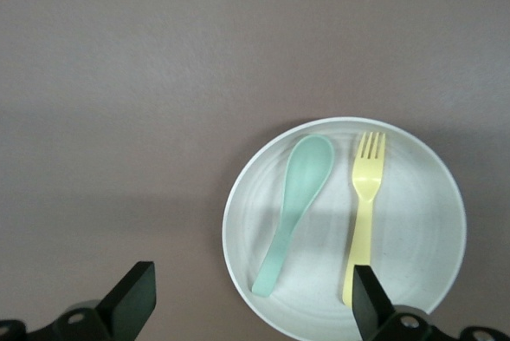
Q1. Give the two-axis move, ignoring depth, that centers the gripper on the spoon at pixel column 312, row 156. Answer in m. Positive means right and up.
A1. [+0.041, +0.051]

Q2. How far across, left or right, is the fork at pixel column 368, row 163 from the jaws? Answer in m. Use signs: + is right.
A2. +0.089

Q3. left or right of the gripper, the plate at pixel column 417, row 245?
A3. right

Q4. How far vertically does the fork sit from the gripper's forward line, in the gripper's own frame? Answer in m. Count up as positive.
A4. +0.045

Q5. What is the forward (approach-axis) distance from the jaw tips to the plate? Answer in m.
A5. 0.135

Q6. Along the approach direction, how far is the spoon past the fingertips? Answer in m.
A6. 0.128

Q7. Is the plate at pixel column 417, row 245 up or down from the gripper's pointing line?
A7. down

